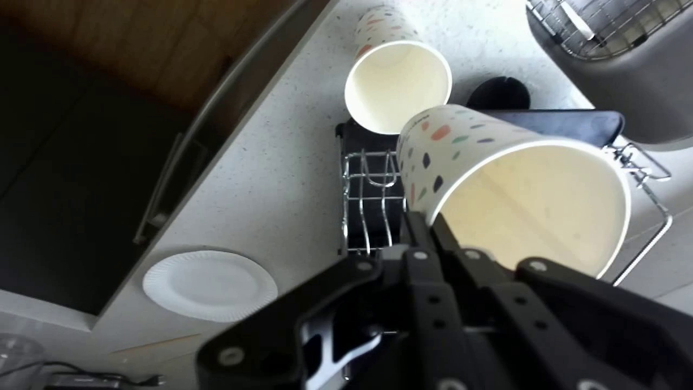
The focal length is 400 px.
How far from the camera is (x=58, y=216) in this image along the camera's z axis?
0.95 m

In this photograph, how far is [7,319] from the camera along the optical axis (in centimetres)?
78.7

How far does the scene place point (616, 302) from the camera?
0.338ft

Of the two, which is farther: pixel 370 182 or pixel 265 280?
pixel 265 280

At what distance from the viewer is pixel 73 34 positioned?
1.29 metres

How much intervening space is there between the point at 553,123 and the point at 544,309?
1.291 ft

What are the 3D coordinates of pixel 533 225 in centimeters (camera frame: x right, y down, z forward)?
(10.3, 1.6, 22.3)

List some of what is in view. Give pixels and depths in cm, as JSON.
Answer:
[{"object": "white plate", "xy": [211, 286], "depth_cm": 71.8}, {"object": "pale speckled paper cup", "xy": [460, 136], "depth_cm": 18.8}]

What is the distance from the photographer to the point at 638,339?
0.10 metres

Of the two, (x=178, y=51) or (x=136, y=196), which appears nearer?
(x=136, y=196)

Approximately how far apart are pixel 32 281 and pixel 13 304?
58 millimetres

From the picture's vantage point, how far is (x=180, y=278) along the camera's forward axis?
69.3 cm

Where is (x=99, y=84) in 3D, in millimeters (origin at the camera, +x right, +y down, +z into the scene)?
(-816, -366, 1295)

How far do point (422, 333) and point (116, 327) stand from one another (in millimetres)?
934

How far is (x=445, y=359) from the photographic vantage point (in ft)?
0.25

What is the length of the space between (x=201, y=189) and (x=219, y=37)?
3.121 feet

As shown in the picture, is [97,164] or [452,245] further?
[97,164]

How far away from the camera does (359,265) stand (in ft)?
0.39
